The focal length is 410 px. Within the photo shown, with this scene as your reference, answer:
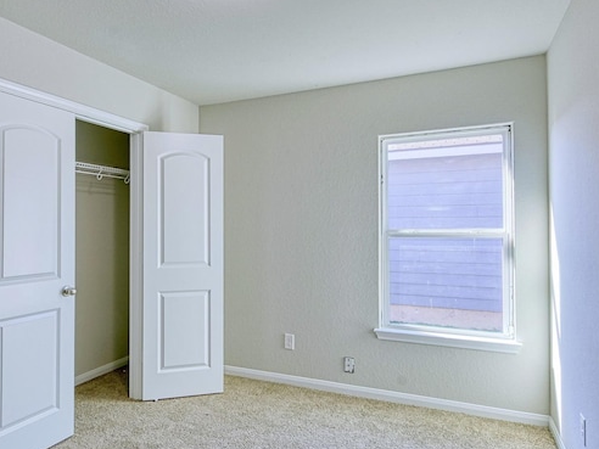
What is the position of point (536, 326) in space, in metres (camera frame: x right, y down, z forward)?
(1.58, 0.68, 2.89)

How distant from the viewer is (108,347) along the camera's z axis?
3.83 meters

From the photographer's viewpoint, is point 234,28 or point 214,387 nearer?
point 234,28

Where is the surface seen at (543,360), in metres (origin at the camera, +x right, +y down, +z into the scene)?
(1.61, 0.90, 2.87)

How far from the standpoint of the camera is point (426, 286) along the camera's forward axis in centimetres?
320

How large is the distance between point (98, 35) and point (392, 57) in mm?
1898

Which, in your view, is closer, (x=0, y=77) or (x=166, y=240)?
(x=0, y=77)

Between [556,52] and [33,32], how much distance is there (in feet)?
10.1

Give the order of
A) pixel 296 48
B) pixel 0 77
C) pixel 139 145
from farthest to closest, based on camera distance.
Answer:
pixel 139 145 → pixel 296 48 → pixel 0 77

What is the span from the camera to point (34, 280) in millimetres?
2355

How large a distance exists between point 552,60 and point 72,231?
3.24 m

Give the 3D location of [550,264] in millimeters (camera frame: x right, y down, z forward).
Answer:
(1630, 260, 2816)

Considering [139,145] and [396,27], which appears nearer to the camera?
[396,27]

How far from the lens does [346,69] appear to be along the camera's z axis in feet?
10.00

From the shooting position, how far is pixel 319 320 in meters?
3.46

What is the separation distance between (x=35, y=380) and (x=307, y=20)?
2615 millimetres

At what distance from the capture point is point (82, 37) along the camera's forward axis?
240 centimetres

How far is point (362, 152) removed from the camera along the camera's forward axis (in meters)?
3.33

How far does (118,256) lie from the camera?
3965 mm

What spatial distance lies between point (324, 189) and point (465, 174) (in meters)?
1.07

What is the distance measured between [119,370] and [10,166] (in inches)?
93.5

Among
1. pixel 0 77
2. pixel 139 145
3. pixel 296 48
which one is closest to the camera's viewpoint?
pixel 0 77

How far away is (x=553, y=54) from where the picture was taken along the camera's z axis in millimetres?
2620
